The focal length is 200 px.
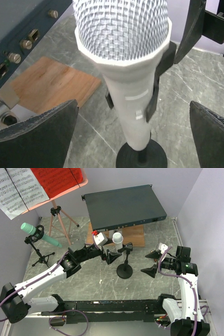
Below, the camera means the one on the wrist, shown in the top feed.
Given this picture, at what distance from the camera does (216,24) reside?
27.8cm

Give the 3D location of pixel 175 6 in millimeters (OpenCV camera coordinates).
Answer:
(215, -266, 642)

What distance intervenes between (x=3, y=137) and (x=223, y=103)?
53.8 centimetres

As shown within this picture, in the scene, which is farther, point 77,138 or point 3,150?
point 77,138

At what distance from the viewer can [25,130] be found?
93 mm

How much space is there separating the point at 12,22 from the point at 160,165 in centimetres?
35.8

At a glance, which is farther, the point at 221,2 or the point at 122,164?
the point at 122,164

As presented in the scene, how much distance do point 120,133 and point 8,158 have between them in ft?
1.323

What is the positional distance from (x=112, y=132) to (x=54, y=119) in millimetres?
371

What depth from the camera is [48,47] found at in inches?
27.73

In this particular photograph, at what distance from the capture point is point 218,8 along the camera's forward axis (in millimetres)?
270

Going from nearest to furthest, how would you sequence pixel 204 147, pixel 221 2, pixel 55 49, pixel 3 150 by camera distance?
pixel 3 150 < pixel 204 147 < pixel 221 2 < pixel 55 49

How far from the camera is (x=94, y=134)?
47.4 centimetres

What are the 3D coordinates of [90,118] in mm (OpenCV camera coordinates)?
(-51, 86, 504)

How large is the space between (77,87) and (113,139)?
7.22 inches

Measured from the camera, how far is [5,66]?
0.727ft

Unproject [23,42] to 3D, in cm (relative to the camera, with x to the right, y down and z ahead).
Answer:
(-10.0, -4.8, 23.9)

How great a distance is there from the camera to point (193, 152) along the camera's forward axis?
41.8cm

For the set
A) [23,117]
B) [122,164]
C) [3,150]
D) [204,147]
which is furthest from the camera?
[23,117]

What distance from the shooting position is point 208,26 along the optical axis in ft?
0.953

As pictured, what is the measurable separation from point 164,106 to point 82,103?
0.708ft

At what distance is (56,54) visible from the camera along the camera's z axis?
679 mm

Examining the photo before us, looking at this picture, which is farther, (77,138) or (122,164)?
(77,138)
